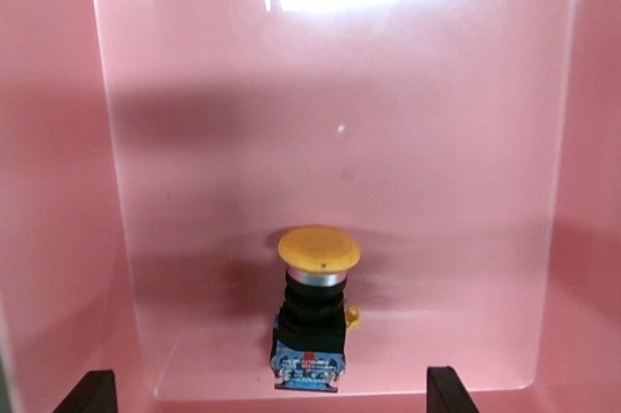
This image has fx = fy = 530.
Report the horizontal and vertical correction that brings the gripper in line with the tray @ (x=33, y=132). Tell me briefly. Approximately 89 mm left and 76 mm up.
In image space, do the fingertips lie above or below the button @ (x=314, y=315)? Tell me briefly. The fingertips appear below the button @ (x=314, y=315) in the picture.
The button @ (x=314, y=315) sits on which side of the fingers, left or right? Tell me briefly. The button @ (x=314, y=315)? right.
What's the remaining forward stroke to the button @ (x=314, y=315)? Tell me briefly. Approx. 86 mm.
